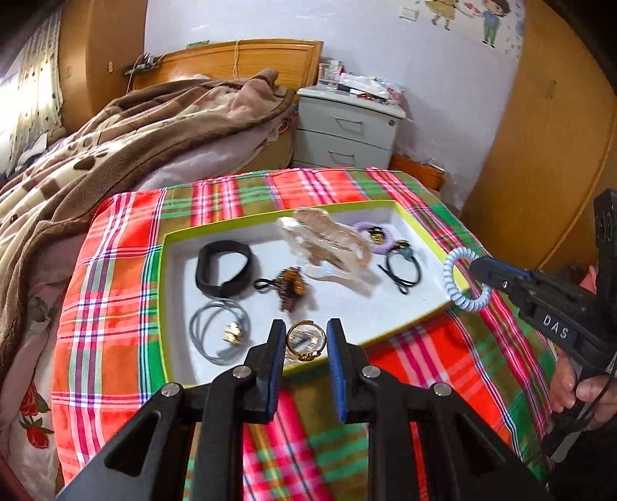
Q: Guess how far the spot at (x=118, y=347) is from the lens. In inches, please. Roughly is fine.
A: ~6 in
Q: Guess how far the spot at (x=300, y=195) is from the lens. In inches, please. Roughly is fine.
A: ~12 in
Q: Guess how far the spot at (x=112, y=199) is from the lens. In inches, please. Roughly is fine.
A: ~10 in
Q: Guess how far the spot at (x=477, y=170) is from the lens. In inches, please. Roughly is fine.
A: ~41 in
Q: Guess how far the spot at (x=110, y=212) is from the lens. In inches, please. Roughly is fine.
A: ~10 in
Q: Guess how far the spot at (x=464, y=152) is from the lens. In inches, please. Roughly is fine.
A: ~40 in
